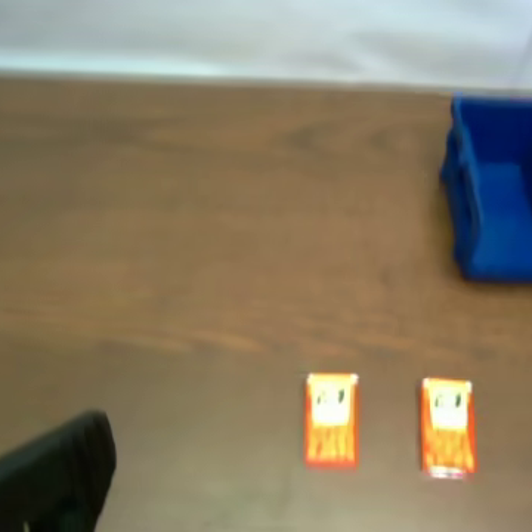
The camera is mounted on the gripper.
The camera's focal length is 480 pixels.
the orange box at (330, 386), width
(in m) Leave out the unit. 0.036
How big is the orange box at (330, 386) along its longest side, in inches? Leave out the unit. 2.5
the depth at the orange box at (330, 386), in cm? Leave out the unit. 35.2
